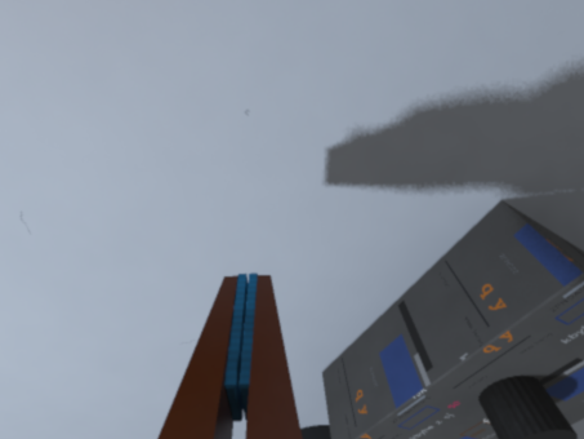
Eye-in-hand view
Query: From the camera's point of view, is the cap near column 526, row 418 more than 200 millimetres away?
Result: No.
Query: From the camera's point of view, is the box near column 476, row 344 more than 72 millimetres away?
Result: Yes.
Query: From the camera's point of view, is pixel column 562, row 87 more than 300 millimetres away?
Result: No.
Query: From the camera's point of view, is pixel column 35, row 190 more than 80 millimetres away?
Result: Yes.
Query: From the camera's point of view, is pixel column 549, row 115 more than 300 millimetres away?
Result: No.
Query: From the camera's point of view, is pixel column 105, row 98 more than 80 millimetres away?
Result: Yes.
